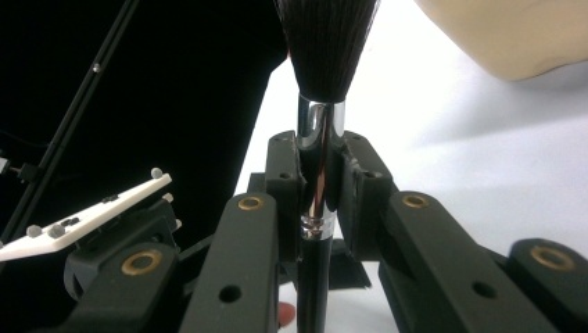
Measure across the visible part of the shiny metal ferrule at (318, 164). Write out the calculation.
Real size ≈ 4.3 cm
Opposite edges: (315, 239), (321, 103)
Size in pixels = √((321 − 315)² + (239 − 103)²) = 136 px
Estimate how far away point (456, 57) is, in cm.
22.9
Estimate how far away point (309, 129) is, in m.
0.088
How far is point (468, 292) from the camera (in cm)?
4.8
